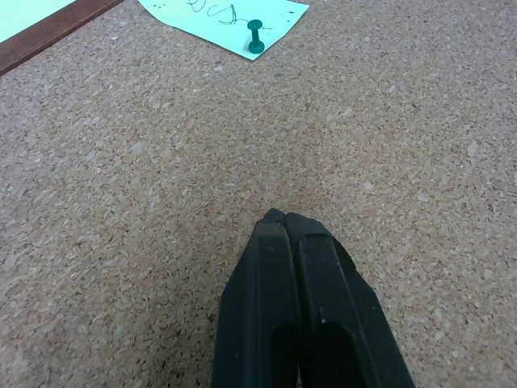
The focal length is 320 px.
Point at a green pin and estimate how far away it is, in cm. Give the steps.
Location: (255, 48)
Edge pixels: (254, 19), (257, 53)
Span in the image = √((257 - 254)² + (53 - 19)²) = 34 px
True span ≈ 1.5 cm
Distance from the camera = focal length · true span / span in the image = 320 · 1.5 / 34 = 14.1 cm
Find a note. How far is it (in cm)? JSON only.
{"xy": [218, 20], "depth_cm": 16.7}
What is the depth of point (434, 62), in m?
0.150
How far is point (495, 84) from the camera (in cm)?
14.3
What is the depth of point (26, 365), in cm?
8.9
